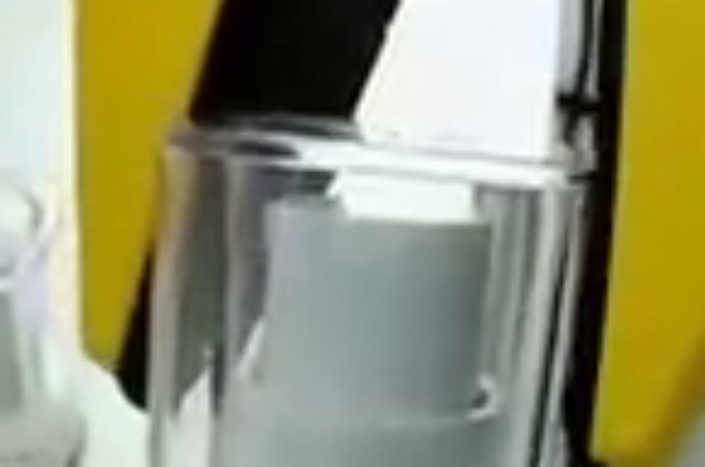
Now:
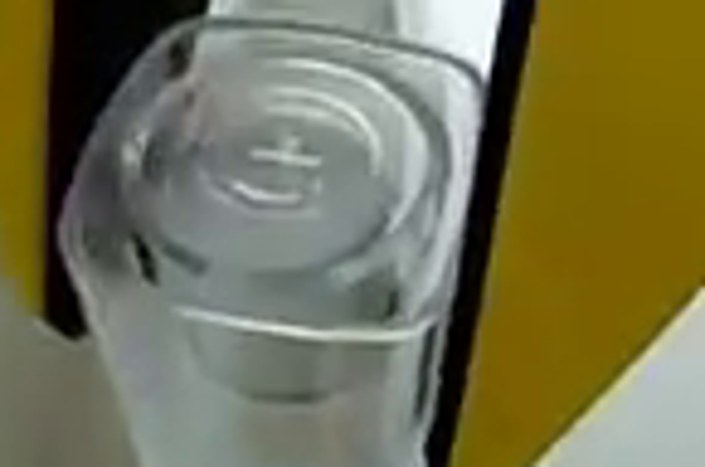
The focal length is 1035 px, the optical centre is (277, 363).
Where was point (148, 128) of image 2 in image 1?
moved
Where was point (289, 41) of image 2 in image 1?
moved
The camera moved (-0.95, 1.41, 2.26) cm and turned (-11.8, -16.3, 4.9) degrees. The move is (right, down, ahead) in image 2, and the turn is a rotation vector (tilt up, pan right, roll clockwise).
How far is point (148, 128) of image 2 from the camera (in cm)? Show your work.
In image 1: it moved, so can't triangulate
Depth by eye ≈ 7.2 cm
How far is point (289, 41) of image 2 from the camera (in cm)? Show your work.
In image 1: it moved, so can't triangulate
Depth by eye ≈ 7.4 cm
